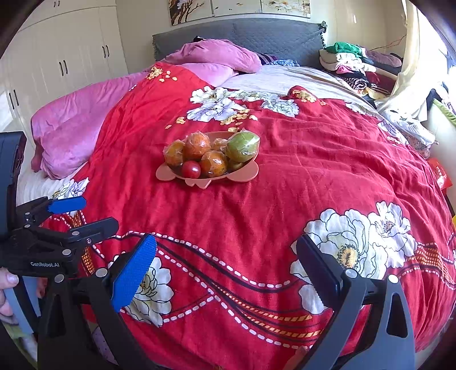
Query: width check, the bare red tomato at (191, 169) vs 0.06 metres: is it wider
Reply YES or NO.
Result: NO
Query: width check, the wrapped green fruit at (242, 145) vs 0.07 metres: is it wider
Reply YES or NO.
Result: NO
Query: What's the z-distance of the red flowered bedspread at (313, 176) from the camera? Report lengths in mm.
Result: Approximately 213 millimetres
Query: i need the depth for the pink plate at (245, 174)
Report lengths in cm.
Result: Approximately 23.1 centimetres
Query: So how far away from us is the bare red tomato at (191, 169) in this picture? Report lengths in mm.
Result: Approximately 240 millimetres
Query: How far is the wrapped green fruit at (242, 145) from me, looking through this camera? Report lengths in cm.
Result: Approximately 23.3 centimetres
